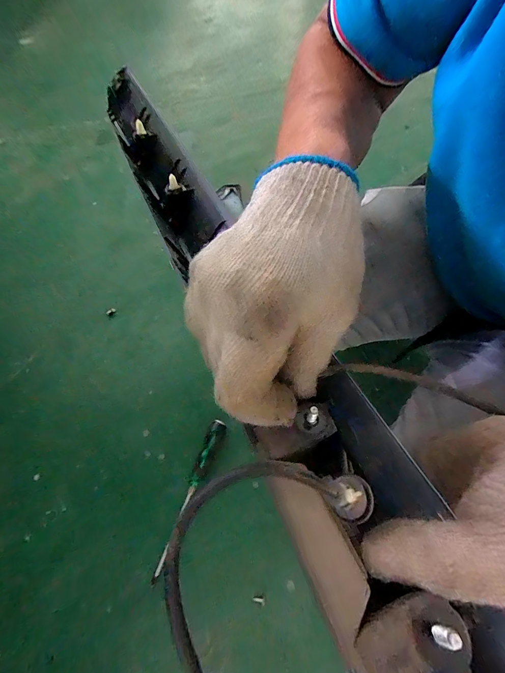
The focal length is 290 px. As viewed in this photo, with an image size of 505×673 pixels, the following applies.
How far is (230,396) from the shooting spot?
0.135m

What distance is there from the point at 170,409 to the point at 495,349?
20.72 inches

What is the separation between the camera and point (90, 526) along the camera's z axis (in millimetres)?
498

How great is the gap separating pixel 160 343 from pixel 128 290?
0.536 feet

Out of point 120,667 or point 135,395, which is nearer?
point 120,667

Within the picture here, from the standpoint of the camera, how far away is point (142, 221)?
0.792 m

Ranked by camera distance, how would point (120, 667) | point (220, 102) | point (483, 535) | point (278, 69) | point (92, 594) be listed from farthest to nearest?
point (278, 69) → point (220, 102) → point (92, 594) → point (120, 667) → point (483, 535)

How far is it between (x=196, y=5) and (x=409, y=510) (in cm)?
186.2

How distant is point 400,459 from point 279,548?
1.357 ft

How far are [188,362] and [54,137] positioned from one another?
845mm

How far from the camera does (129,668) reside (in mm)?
409

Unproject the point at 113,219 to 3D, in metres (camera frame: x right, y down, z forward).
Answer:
(-0.382, -0.323, 0.801)

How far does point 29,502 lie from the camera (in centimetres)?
51.3

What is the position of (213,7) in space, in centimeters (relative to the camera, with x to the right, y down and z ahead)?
(-17.4, -146.4, 129.6)

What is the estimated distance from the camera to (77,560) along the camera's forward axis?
0.477 m

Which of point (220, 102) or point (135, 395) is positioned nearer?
point (135, 395)

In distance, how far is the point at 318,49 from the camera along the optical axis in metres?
0.220

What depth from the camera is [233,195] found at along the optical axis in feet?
2.407

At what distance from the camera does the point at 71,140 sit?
2.982ft

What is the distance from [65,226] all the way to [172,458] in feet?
2.251

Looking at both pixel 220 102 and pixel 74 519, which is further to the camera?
pixel 220 102

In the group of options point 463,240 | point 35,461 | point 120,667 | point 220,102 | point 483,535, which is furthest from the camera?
point 220,102

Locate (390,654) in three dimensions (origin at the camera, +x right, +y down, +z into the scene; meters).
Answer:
(0.054, 0.126, 0.115)
